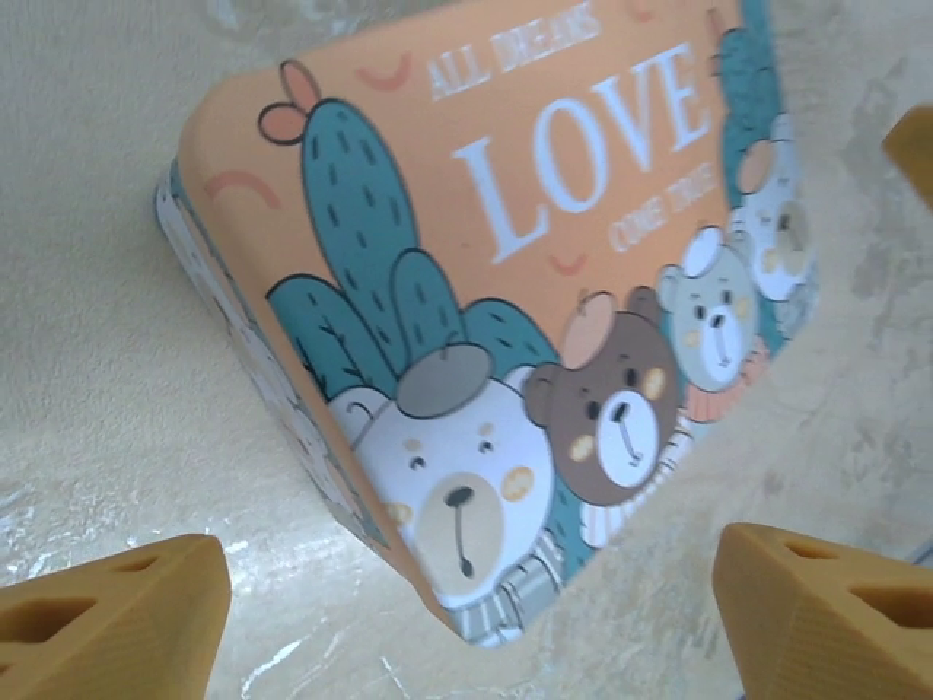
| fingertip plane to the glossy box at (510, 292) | 0.048 metres |
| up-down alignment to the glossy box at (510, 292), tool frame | 0.029 metres up |
